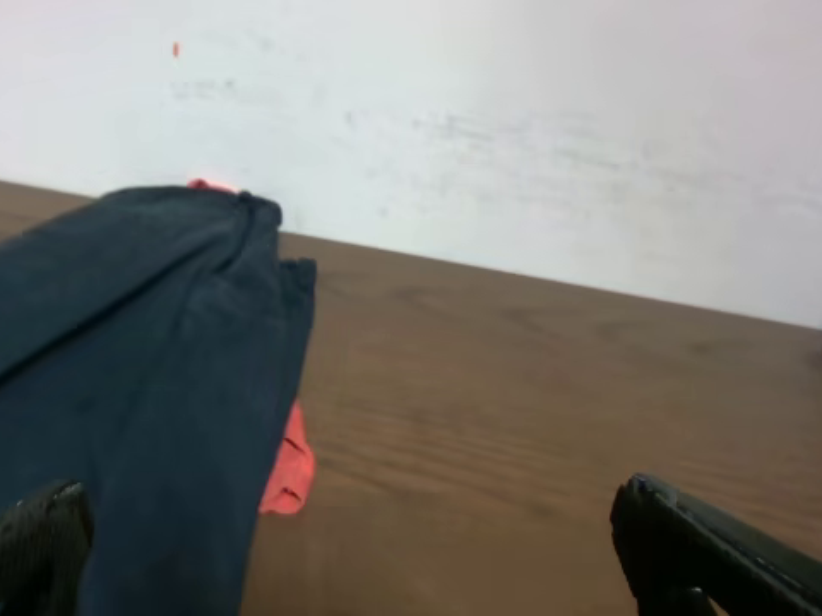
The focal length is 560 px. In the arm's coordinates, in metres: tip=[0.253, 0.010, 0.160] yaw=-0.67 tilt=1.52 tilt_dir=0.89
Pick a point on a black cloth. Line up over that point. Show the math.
Black cloth: at (86, 360)
Spot straight below the gripper: below the picture
Gap right in the picture ~ -0.130 m
Gap up in the picture ~ 0.197 m
Picture right, in the arm's axes = (cos(yaw), sin(yaw)) = (cos(-0.67), sin(-0.67)) = (0.784, -0.621)
Picture up, in the arm's axes = (-sin(yaw), cos(yaw)) = (0.621, 0.784)
Move = gap right * picture right + gap up * picture up = -0.130 * (0.784, -0.621) + 0.197 * (0.621, 0.784) = (0.020, 0.235) m
New position = tip + move = (0.253, 0.010) + (0.020, 0.235) = (0.273, 0.245) m
Distance to move = sqrt(0.020**2 + 0.235**2) = 0.236 m
Lined up to begin with (within 0.02 m)? 0.236 >= 0.02, so no
